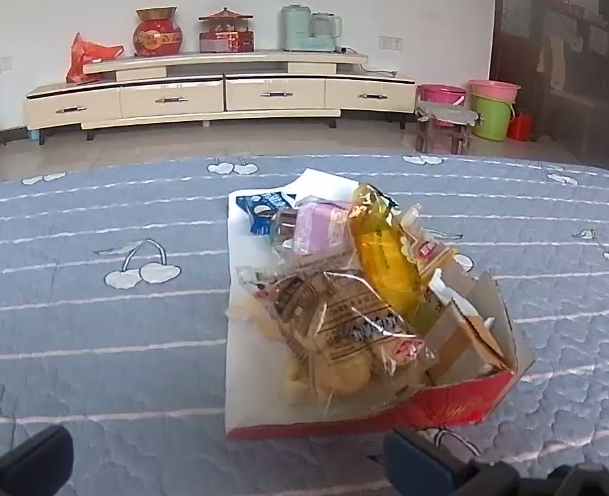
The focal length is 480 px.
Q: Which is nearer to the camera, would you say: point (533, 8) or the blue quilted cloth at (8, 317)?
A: The blue quilted cloth at (8, 317) sits closer.
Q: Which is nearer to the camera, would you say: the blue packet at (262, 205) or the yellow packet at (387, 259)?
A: The yellow packet sits closer.
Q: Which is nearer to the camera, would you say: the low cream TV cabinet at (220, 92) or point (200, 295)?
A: Point (200, 295) sits closer.
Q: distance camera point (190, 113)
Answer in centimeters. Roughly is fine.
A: It's about 246 cm away.
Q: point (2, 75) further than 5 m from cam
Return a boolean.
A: False
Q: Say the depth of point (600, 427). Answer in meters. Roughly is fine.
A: It's roughly 0.27 m from the lens.
